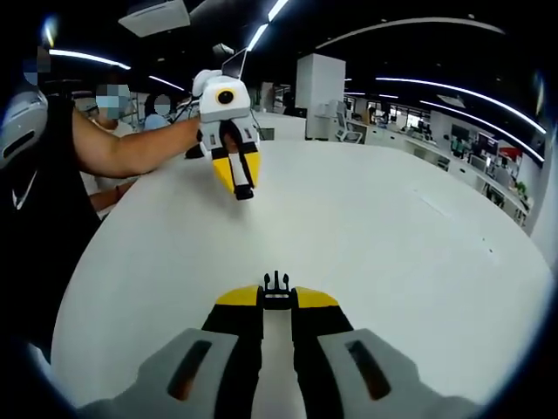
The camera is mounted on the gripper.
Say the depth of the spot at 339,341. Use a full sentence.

The range from the camera to the spot at 339,341 is 5 centimetres.

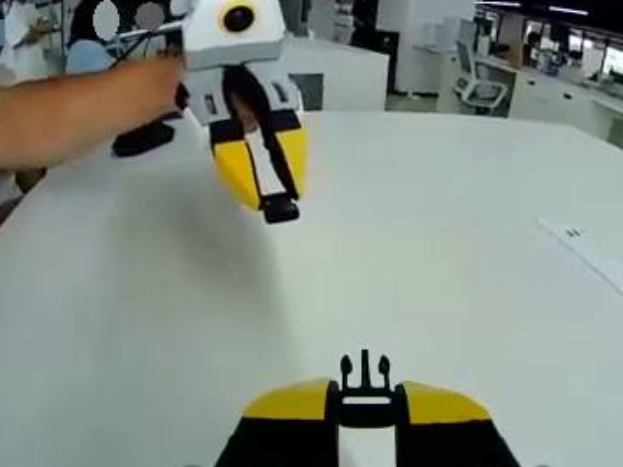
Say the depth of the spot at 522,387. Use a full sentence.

The range from the camera to the spot at 522,387 is 18 centimetres.

